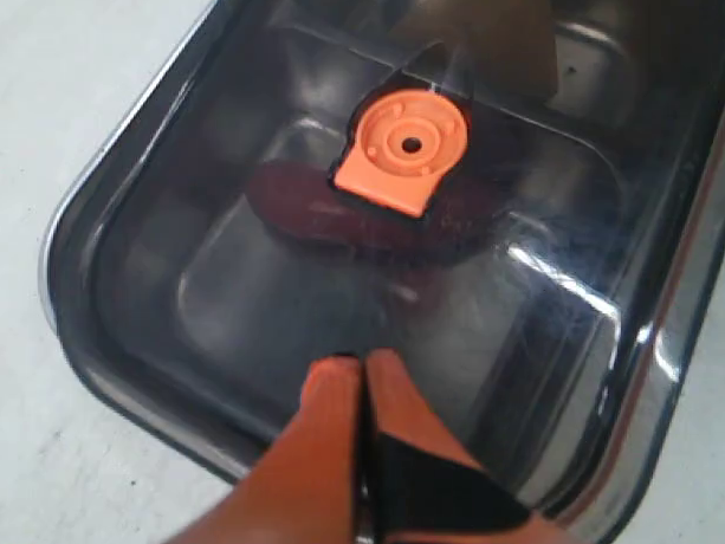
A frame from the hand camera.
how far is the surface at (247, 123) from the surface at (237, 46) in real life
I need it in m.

0.028 meters

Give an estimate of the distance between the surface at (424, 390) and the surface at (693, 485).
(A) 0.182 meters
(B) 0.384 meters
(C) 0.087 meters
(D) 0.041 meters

(C) 0.087 meters

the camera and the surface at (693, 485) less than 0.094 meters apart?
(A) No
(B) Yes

(A) No

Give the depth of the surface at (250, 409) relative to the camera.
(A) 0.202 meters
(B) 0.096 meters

(A) 0.202 meters

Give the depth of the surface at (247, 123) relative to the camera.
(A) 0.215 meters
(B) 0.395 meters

(A) 0.215 meters

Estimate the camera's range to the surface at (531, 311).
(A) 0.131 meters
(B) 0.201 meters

(B) 0.201 meters

